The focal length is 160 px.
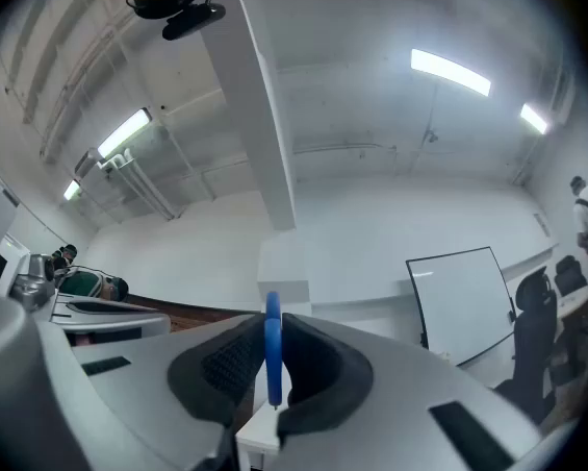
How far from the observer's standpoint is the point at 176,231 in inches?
78.86

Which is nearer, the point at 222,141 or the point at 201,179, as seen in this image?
the point at 222,141

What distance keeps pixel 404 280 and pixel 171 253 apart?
2.680 m

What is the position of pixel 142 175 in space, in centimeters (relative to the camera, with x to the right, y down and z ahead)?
(-225.9, -91.5, 166.0)

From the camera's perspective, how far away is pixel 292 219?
1.384 meters

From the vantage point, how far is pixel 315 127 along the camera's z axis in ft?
5.856

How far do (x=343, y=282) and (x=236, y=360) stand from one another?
134.8cm

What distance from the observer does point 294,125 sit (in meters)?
1.761

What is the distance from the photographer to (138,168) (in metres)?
1.573

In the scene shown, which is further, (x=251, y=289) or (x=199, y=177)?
(x=199, y=177)

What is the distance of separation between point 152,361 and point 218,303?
1.563 metres

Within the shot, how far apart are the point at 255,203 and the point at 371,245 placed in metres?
1.517

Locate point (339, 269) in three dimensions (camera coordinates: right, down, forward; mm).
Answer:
(408, 299, 1368)

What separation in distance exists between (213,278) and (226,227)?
694 millimetres

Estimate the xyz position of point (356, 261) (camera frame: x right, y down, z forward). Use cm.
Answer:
(57.2, 23.2, 139.7)

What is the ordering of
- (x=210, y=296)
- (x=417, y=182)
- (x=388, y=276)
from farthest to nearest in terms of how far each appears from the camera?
(x=417, y=182), (x=210, y=296), (x=388, y=276)

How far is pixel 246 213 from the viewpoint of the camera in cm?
200.6

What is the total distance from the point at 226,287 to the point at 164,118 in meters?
2.229

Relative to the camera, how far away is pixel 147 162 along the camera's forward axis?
5.961 ft

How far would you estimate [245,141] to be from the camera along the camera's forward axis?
2.655 ft

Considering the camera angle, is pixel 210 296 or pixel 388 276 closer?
pixel 388 276

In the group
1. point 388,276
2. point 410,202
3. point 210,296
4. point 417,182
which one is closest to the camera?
point 388,276

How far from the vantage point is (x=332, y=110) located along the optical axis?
1.616 meters
